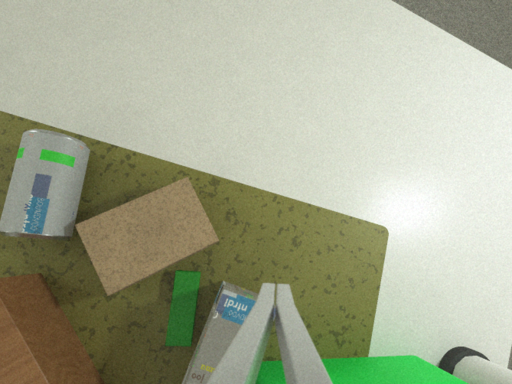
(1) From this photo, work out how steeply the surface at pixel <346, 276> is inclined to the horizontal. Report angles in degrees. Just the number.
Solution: 0
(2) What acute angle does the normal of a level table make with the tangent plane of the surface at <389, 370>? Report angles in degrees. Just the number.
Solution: 0
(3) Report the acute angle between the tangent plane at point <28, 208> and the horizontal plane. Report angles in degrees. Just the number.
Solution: 9
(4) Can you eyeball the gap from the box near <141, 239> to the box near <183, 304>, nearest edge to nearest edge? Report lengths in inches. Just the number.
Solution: 0.3
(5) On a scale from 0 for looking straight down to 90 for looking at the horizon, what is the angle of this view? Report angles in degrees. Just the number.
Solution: 14
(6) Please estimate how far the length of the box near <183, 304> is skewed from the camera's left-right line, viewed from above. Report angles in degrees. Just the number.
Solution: 85
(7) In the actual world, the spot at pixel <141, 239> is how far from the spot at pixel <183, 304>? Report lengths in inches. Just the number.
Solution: 4.0
